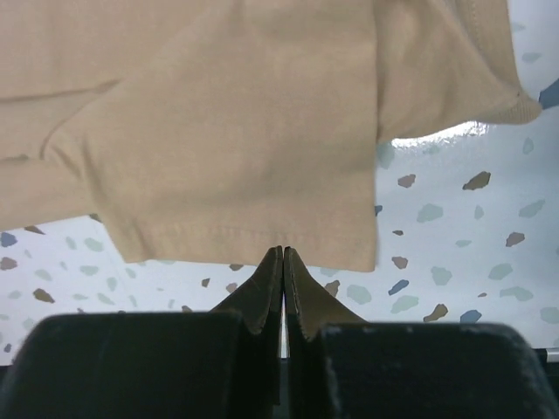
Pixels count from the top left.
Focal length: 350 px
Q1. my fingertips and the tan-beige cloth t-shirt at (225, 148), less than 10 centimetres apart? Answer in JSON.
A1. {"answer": true}

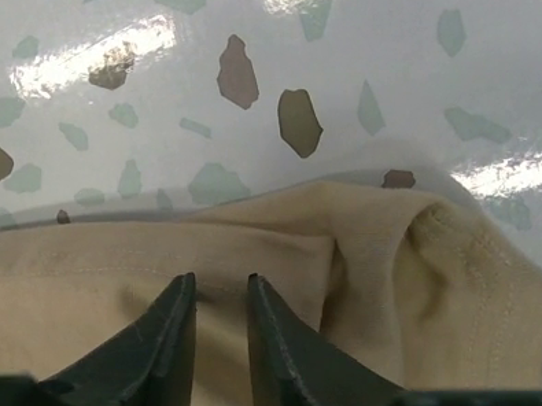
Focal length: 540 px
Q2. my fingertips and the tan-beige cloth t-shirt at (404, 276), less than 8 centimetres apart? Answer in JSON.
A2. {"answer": true}

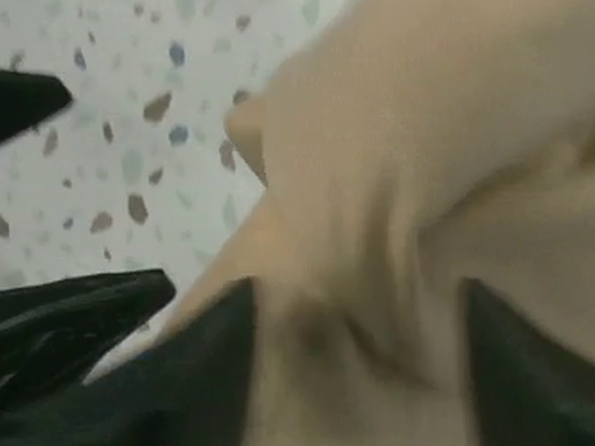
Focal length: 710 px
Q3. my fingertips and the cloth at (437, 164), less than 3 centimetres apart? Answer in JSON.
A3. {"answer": false}

